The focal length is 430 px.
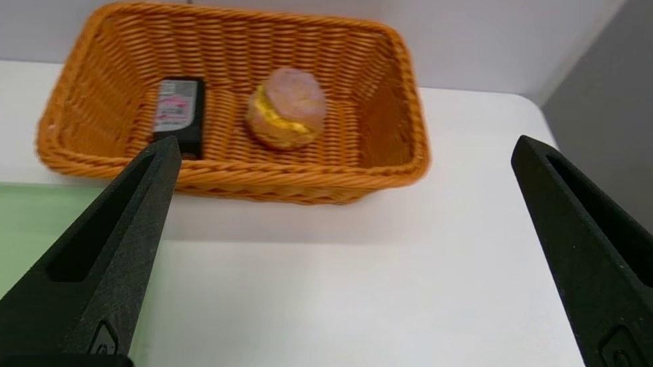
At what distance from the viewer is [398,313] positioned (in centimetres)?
35.7

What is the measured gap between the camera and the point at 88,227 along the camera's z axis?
0.082 meters

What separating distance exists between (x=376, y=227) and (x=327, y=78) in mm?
164

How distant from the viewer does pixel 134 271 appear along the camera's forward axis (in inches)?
3.40

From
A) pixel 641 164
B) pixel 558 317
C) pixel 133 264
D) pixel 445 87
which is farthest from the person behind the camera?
pixel 641 164

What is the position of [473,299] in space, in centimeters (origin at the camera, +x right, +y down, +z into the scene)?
(12.4, 9.7, 37.3)

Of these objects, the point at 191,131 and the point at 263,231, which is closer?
the point at 191,131

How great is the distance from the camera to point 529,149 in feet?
0.362

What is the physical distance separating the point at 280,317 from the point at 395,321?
9.2 centimetres

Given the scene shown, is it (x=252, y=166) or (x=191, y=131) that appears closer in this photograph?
(x=252, y=166)

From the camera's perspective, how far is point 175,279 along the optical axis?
1.131 ft

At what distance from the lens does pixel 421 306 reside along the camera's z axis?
0.362 m

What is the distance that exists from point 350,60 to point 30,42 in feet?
1.088

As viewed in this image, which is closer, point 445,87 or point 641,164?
point 445,87

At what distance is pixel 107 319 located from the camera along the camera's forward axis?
0.074 m

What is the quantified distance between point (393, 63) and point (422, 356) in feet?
0.843

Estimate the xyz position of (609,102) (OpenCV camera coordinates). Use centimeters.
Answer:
(36.0, -10.4, 56.0)

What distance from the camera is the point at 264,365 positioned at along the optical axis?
31.9 centimetres

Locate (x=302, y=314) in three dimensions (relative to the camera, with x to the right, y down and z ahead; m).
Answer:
(-0.019, 0.103, 0.344)

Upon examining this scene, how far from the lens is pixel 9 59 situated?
0.444 m

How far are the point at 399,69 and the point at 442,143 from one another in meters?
0.112

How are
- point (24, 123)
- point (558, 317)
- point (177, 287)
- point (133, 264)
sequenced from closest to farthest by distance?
1. point (133, 264)
2. point (177, 287)
3. point (558, 317)
4. point (24, 123)

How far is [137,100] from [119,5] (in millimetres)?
89
